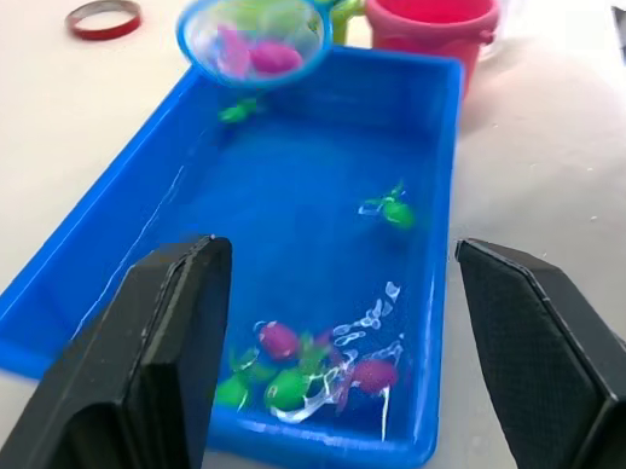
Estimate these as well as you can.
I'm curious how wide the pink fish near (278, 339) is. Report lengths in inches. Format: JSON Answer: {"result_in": 0.7}
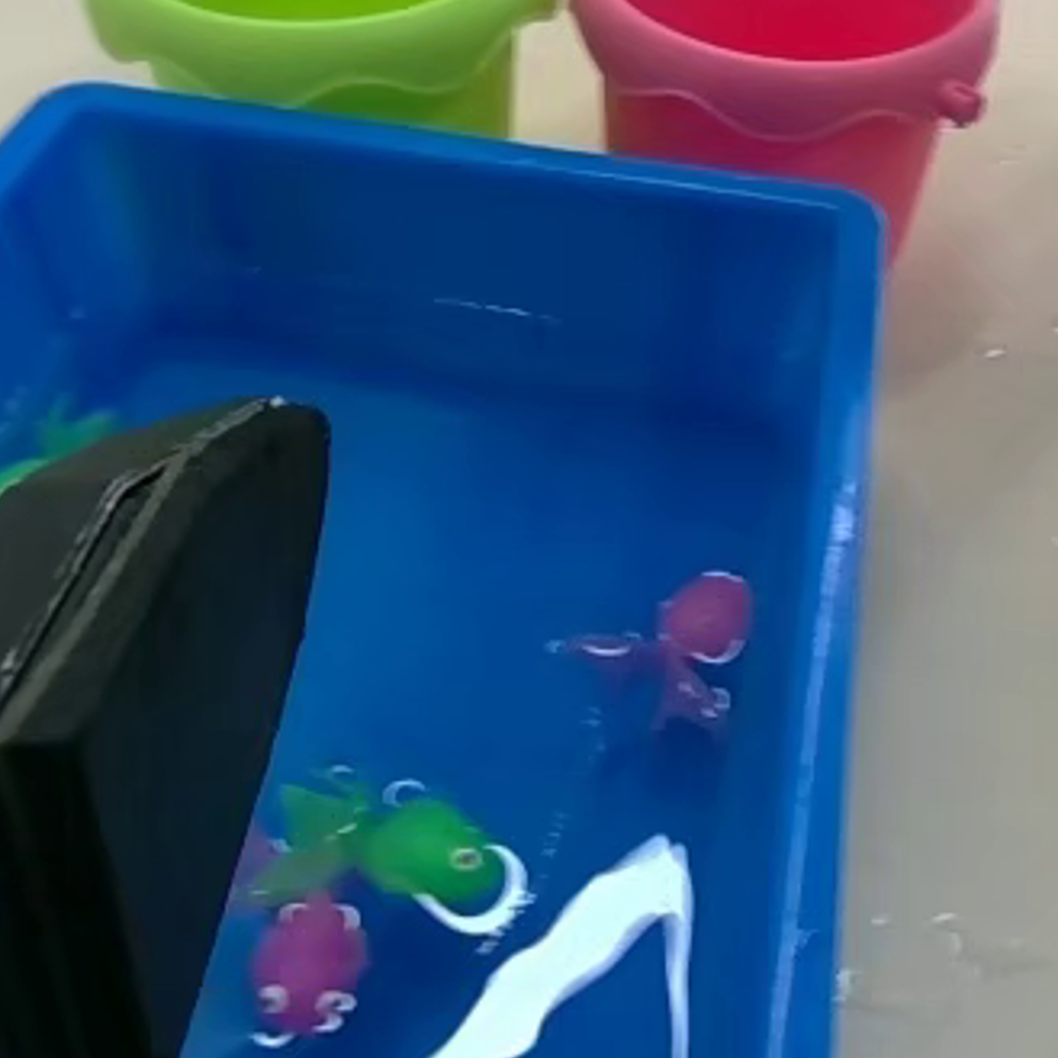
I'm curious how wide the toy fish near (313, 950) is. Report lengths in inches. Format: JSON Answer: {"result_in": 0.7}
